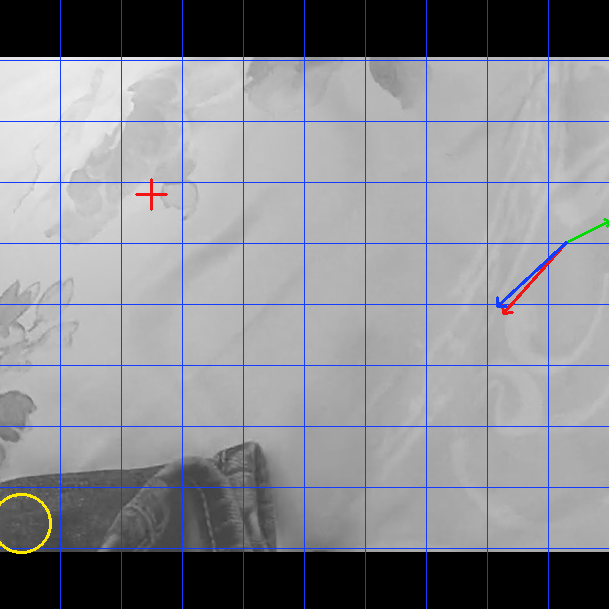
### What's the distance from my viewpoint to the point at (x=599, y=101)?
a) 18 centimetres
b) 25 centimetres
a) 18 centimetres

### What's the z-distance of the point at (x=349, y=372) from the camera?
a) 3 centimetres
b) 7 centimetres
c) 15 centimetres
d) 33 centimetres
c) 15 centimetres

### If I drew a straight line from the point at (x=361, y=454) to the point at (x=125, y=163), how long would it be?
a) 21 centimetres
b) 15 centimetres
b) 15 centimetres

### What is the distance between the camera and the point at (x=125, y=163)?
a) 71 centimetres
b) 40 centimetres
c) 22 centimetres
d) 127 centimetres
c) 22 centimetres

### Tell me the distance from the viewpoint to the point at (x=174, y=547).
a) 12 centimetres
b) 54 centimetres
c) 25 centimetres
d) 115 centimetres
a) 12 centimetres

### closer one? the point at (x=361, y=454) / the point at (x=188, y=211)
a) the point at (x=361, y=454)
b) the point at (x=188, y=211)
a) the point at (x=361, y=454)

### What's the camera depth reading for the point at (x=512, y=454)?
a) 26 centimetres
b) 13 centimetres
b) 13 centimetres

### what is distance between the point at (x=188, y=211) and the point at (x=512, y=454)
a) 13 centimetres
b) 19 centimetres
a) 13 centimetres

